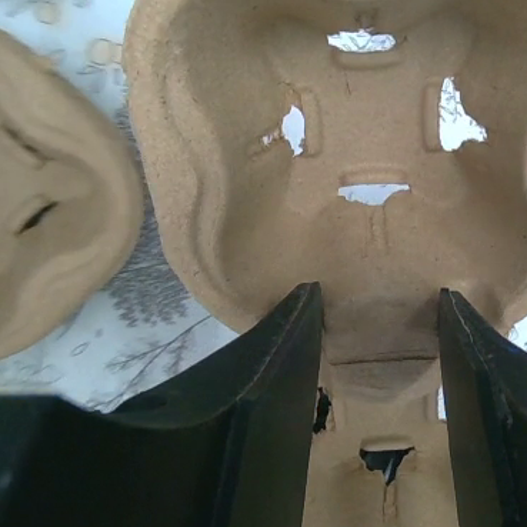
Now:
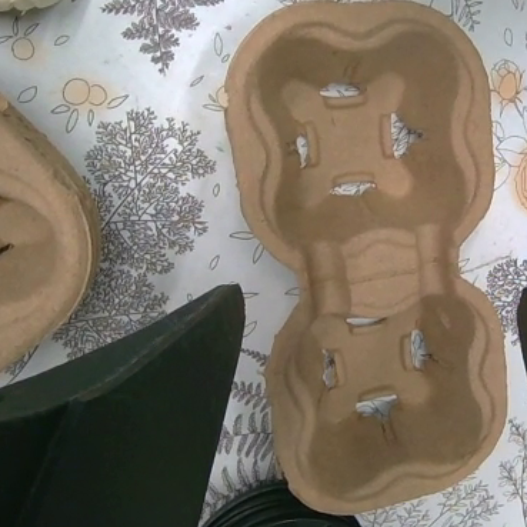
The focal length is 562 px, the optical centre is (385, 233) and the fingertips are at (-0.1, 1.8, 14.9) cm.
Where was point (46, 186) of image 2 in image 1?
[95, 140]
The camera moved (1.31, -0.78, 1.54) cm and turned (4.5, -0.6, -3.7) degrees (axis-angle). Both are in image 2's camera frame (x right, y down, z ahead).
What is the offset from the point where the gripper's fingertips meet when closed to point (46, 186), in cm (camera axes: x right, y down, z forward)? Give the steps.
Same point in image 1: (95, 140)
Lens distortion: small
Corrected for the turn = (95, 140) rotated by (-4.5, 0.6, 3.7) degrees = (111, 167)
Parallax in x = 111 - 46 = 65 px
Pixels from centre = 111 - 385 = -274 px
Depth = (focal length · move right - pixels from centre · move ahead) / parallax = (562 · 1.31 - (-274) · 1.54) / 65 = (736.22 - (-421.96)) / 65 = 1158.18 / 65 = 17.8 cm
Right of the camera ≈ -10.9 cm
Down from the camera ≈ -1.5 cm
From the fingertips = (right, down, depth) - fingertips = (-10.9, -1.5, 17.8) - (-0.1, 1.8, 14.9) = (-10.8, -3.3, 2.9) cm
Between the fingers? no
